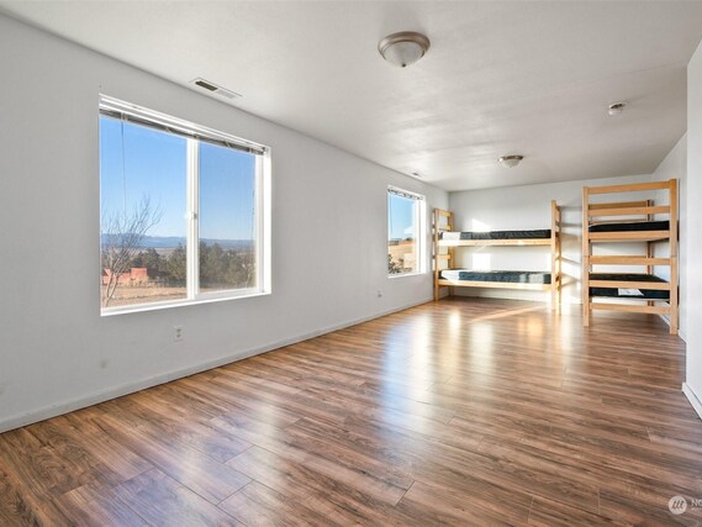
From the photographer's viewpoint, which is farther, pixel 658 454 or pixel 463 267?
pixel 463 267

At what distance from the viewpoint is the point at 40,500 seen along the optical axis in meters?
1.43

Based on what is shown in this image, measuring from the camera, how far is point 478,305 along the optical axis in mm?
6084

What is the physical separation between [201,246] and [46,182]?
1064 mm

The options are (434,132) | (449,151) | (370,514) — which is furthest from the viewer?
(449,151)

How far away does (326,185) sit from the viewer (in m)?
4.11

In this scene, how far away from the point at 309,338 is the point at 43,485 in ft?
8.14

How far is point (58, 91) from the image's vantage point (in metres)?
2.15

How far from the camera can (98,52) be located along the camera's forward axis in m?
2.28

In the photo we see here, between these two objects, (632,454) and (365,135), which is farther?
(365,135)

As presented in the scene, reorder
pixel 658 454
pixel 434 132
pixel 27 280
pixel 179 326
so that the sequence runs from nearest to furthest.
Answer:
pixel 658 454 < pixel 27 280 < pixel 179 326 < pixel 434 132

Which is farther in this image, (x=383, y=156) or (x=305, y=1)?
(x=383, y=156)

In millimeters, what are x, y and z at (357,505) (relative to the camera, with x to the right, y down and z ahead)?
(24, 875, 1338)

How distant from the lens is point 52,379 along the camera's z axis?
6.96ft

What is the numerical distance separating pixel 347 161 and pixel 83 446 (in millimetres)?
3596

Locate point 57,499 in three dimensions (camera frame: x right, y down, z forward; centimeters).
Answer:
(-110, 89, 144)

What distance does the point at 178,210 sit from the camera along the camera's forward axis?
112 inches

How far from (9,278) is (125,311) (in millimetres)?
610

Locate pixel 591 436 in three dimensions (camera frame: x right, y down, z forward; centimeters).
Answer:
(118, 84, 176)

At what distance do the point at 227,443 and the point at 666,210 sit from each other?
4.73m

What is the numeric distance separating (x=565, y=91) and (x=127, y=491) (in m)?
3.50

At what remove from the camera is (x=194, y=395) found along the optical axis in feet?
7.90

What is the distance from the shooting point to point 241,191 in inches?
130
